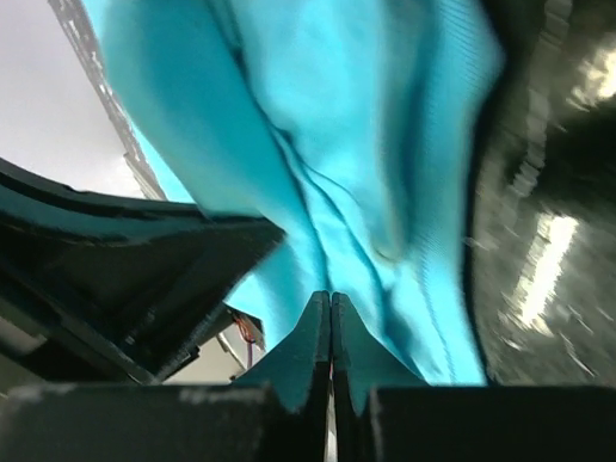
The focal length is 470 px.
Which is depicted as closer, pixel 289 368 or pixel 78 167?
pixel 289 368

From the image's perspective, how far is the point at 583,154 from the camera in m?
0.093

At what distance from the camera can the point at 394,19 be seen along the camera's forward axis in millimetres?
103

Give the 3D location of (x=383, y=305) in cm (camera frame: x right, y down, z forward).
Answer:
(3.3, 3.2, 20.3)

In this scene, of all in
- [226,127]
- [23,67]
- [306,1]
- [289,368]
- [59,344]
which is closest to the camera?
[289,368]

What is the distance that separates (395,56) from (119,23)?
10.6 cm

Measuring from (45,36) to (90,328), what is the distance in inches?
21.98

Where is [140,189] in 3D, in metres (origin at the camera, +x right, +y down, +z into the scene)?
(-0.277, -0.069, 0.792)

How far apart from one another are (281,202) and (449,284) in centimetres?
7.7

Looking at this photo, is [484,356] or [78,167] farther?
[78,167]

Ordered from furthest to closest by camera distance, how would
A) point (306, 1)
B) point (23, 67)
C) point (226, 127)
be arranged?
point (23, 67)
point (226, 127)
point (306, 1)

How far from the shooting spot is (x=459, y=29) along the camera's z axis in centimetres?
9.8

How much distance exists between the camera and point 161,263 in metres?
0.172

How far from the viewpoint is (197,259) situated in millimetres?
181

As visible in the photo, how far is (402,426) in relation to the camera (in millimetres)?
32

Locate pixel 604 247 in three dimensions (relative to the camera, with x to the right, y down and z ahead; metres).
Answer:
(0.067, 0.004, 0.100)

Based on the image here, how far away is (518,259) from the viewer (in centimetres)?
12.6

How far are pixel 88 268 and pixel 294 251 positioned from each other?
0.090 m

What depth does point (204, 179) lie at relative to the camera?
0.604 feet

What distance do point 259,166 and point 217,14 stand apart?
2.19 inches

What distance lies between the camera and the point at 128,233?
164mm

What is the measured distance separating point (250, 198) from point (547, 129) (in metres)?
0.119

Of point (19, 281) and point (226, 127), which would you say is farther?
point (226, 127)
